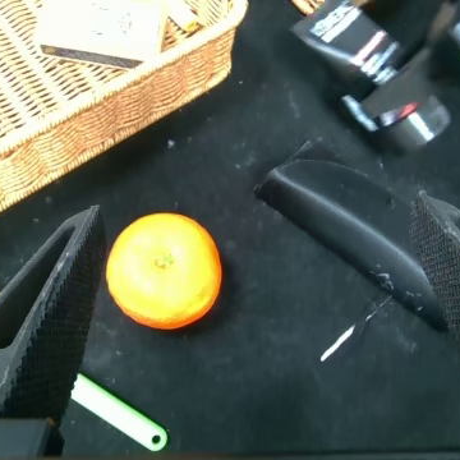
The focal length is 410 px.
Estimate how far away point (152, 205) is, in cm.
31.5
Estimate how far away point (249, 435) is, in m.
0.270
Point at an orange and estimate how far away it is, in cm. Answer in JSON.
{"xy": [162, 275], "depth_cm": 24.6}
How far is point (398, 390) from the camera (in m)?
0.292
